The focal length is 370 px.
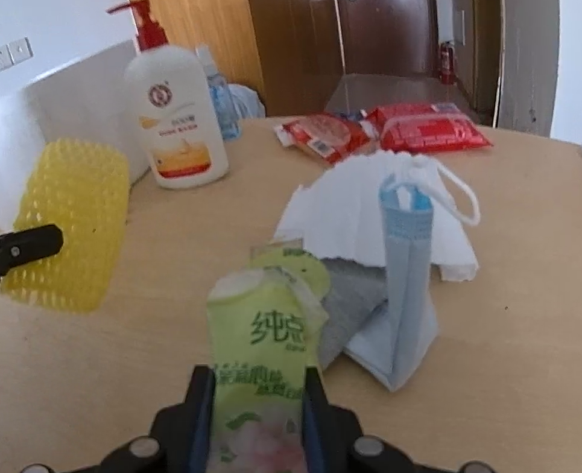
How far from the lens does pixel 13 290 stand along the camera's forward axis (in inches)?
6.08

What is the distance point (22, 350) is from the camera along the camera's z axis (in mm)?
209

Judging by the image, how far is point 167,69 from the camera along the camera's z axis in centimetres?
28.8

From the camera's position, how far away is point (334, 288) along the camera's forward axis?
19.4 cm

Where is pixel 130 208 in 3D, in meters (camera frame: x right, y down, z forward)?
(-0.160, -0.031, 0.349)

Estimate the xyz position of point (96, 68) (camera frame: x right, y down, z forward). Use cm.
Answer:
(-18.7, -17.5, 30.5)

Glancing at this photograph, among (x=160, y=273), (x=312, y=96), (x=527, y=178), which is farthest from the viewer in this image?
(x=312, y=96)

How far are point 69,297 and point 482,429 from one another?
22.9 cm

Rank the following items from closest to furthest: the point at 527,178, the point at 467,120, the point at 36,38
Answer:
1. the point at 527,178
2. the point at 467,120
3. the point at 36,38

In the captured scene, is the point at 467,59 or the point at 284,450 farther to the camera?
the point at 467,59

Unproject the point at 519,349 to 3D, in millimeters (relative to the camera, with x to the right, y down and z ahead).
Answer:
(130, 58, 171)

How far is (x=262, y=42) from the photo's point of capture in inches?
59.66

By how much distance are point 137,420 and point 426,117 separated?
1.218 ft

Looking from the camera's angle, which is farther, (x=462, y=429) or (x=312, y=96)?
(x=312, y=96)

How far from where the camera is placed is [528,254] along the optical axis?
230 millimetres

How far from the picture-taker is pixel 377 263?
20.7 centimetres

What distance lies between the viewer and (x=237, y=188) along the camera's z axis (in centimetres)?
34.6

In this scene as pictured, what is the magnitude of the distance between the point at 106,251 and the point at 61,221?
0.111ft

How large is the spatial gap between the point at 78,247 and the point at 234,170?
213 millimetres

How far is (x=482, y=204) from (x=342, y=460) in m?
0.273

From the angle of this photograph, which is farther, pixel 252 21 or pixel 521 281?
pixel 252 21

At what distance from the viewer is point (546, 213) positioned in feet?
0.874

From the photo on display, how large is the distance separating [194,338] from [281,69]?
1839 millimetres
